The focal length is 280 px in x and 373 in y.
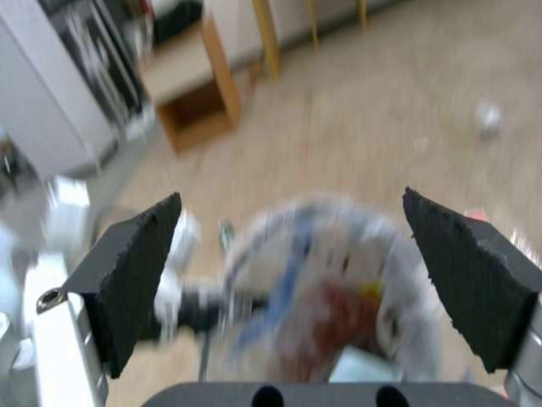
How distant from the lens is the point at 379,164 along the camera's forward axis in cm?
108.0

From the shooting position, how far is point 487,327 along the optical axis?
0.269 feet

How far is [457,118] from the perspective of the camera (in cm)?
107.2

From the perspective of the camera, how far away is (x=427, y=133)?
42.74 inches

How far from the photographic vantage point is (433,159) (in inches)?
38.73

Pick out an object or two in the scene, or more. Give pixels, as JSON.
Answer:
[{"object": "bin", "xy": [328, 293]}]
